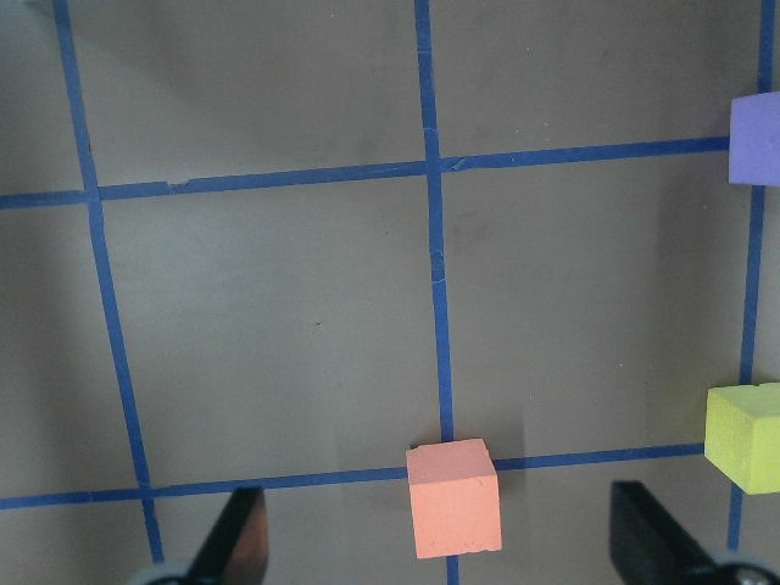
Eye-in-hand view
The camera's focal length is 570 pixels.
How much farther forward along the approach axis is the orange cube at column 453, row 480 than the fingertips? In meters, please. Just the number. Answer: 0.223
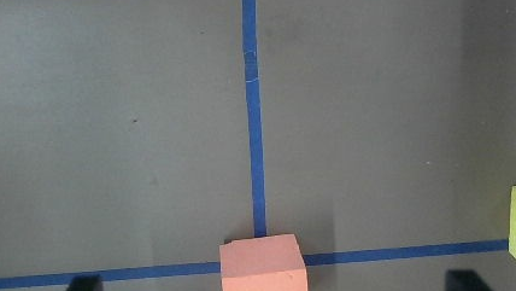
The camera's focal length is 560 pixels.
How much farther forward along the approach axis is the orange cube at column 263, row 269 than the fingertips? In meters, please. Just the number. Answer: 0.237
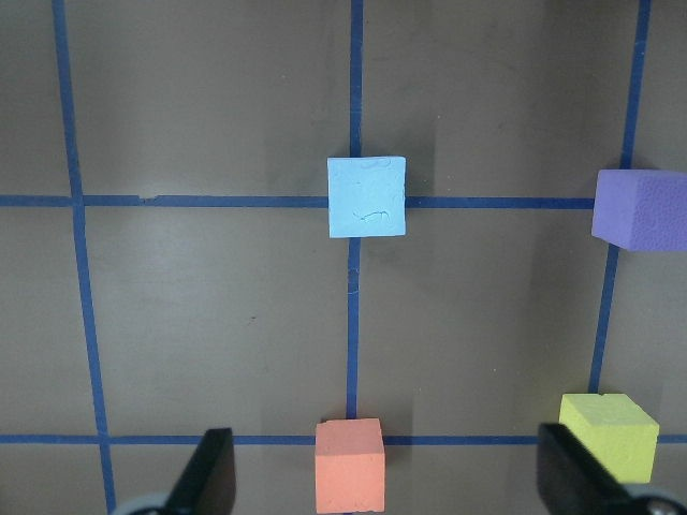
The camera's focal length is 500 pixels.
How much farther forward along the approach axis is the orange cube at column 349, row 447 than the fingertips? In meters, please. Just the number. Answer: 0.270
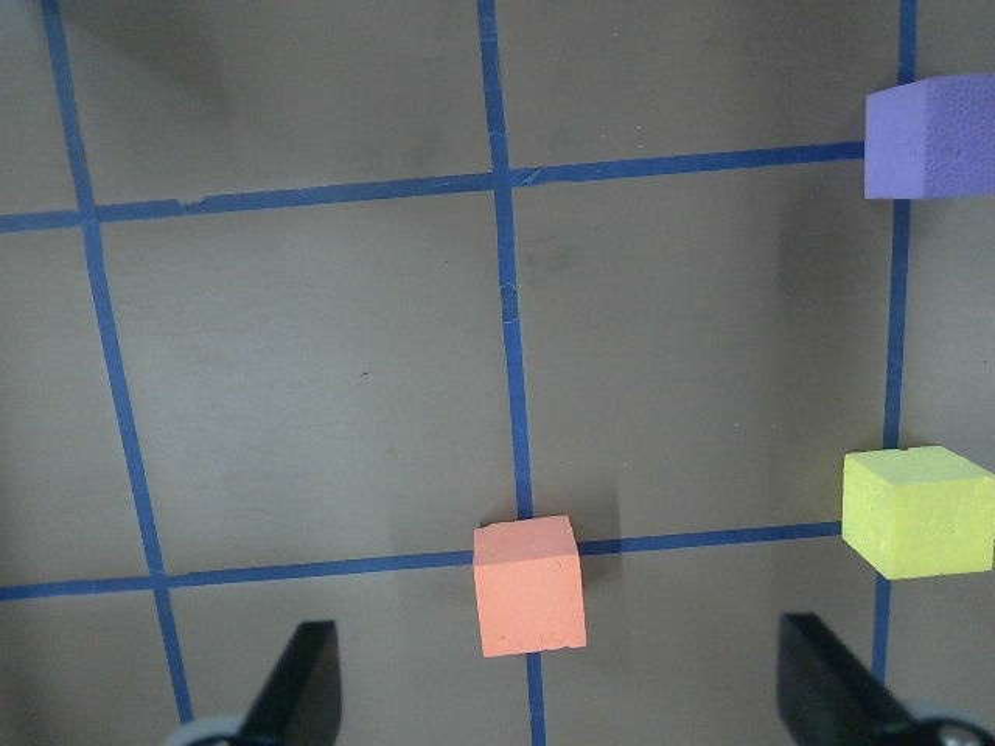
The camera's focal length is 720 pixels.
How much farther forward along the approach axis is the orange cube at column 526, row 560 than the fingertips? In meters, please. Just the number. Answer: 0.245
